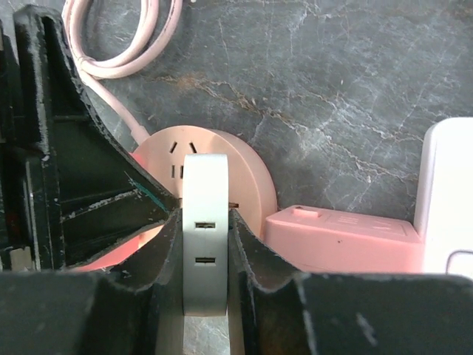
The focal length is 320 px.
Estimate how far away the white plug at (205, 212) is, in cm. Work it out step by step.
Physical span ~ 5.9 cm
Edges: (205, 154), (205, 316)
Span in pixels = 316 - 154 = 162 px
Distance from the camera = focal length * physical span / span in pixels = 320 * 5.9 / 162 = 11.7 cm
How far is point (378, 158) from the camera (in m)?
0.166
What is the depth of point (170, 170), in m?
0.191
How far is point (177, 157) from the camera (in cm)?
18.9
